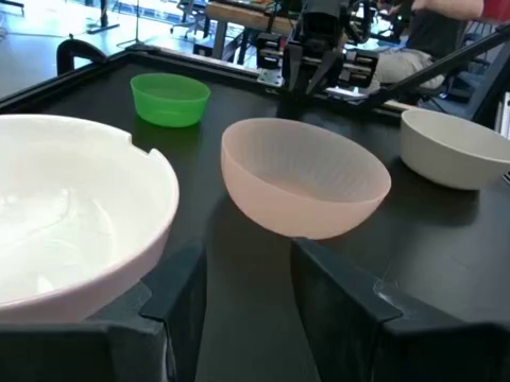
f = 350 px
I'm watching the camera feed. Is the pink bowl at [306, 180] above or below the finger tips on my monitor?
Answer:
above
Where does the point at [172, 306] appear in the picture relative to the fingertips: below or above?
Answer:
below
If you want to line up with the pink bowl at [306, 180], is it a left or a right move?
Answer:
right
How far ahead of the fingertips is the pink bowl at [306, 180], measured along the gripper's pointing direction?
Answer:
approx. 30.3 cm
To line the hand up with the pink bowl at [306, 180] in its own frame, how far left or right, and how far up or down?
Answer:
right: 9.8 cm, then down: 7.3 cm
